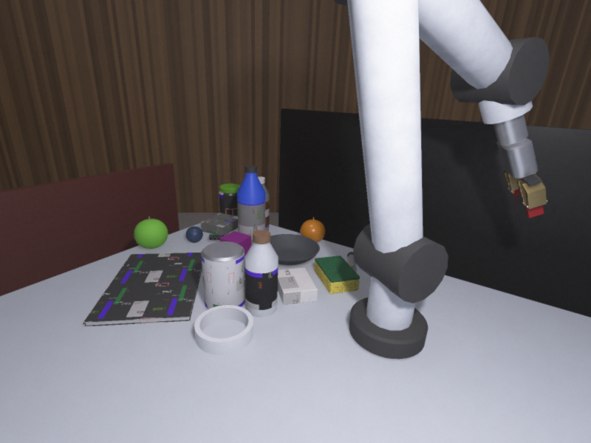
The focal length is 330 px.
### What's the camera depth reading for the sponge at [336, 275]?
66.5cm

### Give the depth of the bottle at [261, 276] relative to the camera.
55.3cm

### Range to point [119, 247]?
108.3cm

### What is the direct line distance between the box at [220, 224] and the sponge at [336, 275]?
38.8cm

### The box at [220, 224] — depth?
90.7cm

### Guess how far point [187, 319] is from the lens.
56.6cm

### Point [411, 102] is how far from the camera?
37.0cm

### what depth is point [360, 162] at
109.4cm

